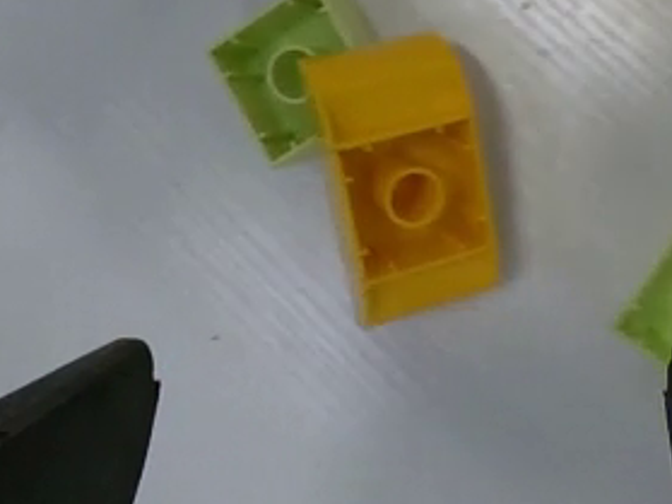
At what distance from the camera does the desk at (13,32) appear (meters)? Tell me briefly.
Roughly 0.261 metres.

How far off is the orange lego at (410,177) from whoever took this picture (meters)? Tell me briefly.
Looks like 0.201 metres.

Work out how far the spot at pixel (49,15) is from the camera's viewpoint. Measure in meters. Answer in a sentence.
The spot at pixel (49,15) sits about 0.256 metres away.

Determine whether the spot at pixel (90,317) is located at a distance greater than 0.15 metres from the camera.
Yes

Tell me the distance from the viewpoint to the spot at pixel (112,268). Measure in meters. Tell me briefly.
Around 0.262 metres.

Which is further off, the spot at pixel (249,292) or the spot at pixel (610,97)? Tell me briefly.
Looks like the spot at pixel (249,292).

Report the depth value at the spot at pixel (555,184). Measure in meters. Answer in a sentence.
Its depth is about 0.217 metres.

